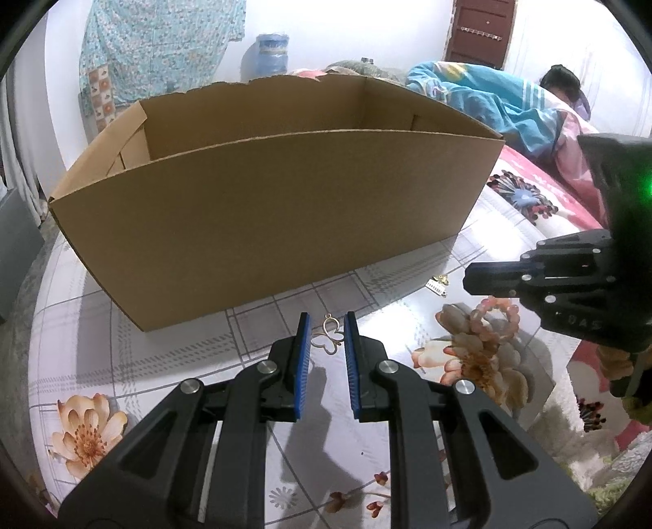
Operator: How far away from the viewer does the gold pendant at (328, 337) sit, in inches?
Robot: The camera depth at the gold pendant at (328, 337) is 6.0 in.
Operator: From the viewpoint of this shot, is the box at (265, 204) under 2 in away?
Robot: no
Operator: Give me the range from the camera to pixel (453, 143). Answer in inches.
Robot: The depth of pixel (453, 143) is 5.0 in.
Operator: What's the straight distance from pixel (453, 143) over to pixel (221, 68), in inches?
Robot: The real-world distance between pixel (453, 143) and pixel (221, 68) is approximately 83.8 in.
